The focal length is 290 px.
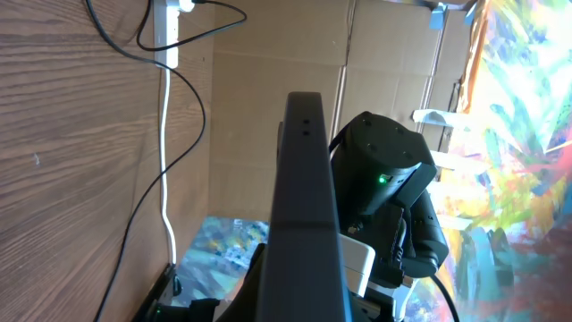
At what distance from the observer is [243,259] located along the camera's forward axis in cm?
118.0

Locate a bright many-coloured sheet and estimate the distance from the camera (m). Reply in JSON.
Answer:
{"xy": [527, 134], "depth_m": 1.056}

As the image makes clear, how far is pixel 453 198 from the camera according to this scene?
3.689 ft

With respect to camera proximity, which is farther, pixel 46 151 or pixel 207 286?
pixel 207 286

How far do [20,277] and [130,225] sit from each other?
20.9cm

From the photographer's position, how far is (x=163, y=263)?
65.6 centimetres

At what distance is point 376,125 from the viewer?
0.224 m

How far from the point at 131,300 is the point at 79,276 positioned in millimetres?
181

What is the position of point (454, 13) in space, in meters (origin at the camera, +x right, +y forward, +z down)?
(0.540, 0.927, -0.476)

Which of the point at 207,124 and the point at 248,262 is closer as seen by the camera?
the point at 207,124

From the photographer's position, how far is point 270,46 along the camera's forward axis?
94.8 centimetres

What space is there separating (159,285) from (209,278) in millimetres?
608

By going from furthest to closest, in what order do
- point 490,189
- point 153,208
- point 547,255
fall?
point 547,255
point 490,189
point 153,208

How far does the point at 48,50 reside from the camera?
0.936 feet

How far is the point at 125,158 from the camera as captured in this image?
45.3cm

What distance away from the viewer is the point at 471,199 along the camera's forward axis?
1.130 meters

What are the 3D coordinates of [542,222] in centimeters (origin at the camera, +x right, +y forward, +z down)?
(103.8, 116.4, 24.7)

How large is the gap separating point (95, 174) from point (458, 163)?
1139mm
